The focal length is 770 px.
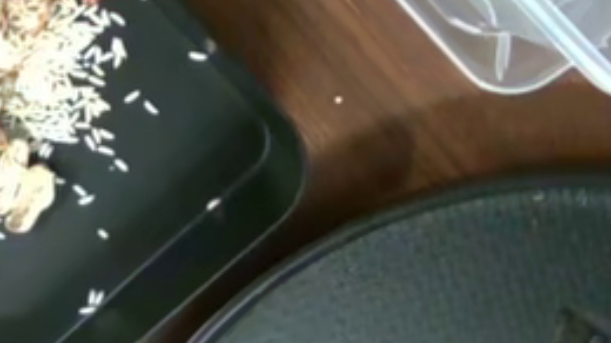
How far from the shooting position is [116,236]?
295mm

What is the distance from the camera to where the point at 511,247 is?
1.028ft

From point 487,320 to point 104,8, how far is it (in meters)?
0.19

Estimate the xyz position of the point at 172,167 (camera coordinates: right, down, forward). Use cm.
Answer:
(-5.1, -0.1, 29.2)

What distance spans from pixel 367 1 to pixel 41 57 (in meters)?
0.12

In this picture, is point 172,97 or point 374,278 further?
point 374,278

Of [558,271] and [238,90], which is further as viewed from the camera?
[558,271]

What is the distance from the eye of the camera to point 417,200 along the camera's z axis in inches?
11.70

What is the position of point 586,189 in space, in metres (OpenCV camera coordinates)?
(0.104, 0.005, 0.309)

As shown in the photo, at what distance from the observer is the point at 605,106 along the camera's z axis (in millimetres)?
308

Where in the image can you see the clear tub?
(605, 71)

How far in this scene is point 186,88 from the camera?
285 mm

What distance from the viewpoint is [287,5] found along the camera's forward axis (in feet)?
0.94

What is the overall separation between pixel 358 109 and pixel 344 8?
39mm

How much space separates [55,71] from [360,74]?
11.5cm

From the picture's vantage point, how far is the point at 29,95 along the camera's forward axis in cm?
27.1

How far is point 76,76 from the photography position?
275mm
